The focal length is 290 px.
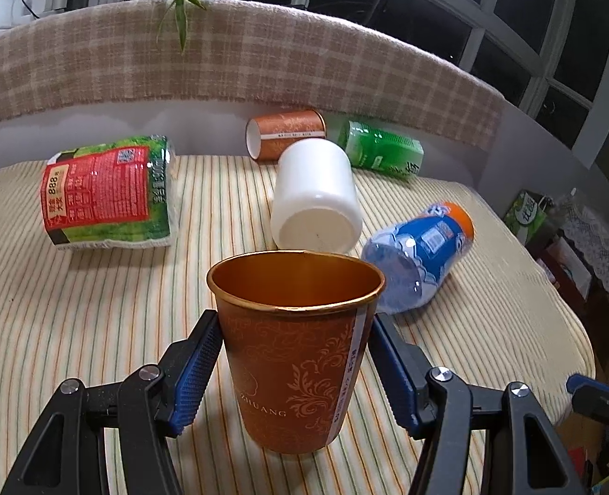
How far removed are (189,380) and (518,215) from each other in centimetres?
87.8

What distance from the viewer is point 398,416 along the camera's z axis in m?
0.075

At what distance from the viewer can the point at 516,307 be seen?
26.6 cm

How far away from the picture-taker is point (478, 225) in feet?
1.230

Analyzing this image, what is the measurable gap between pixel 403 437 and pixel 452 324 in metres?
0.118

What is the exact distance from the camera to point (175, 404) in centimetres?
6.5

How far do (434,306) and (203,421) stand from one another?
20.7 centimetres

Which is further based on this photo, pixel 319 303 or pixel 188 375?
pixel 319 303

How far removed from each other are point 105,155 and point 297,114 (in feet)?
0.783

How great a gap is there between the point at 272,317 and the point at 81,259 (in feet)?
0.631

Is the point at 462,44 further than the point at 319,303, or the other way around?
the point at 462,44

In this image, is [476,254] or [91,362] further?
[476,254]

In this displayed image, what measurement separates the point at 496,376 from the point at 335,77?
387mm

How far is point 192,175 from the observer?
28.5 centimetres

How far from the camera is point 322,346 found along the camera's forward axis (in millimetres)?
86

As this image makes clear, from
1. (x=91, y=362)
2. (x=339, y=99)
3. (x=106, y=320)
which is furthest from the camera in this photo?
(x=339, y=99)

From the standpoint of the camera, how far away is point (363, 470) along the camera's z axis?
12.9 cm

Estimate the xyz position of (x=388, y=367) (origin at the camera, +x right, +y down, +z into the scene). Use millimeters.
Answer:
(29, 41, 90)

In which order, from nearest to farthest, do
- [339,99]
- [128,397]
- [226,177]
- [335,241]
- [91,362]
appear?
1. [128,397]
2. [91,362]
3. [335,241]
4. [226,177]
5. [339,99]

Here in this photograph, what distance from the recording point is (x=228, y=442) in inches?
4.98

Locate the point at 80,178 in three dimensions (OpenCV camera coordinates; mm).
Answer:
(-142, -44, 138)

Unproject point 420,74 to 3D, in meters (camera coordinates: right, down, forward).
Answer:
(0.177, -0.257, 0.346)

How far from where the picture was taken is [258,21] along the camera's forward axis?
9.90 inches
